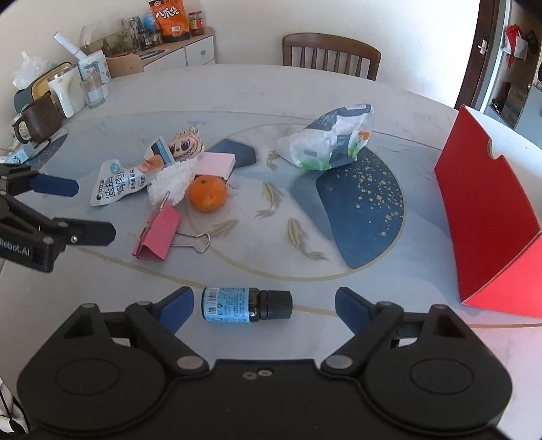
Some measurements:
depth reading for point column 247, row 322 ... 6.5 inches
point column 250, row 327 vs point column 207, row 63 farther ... Point column 207, row 63
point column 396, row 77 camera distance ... 37.5 inches
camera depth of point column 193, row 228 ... 9.1 inches
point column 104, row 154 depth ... 12.8 inches
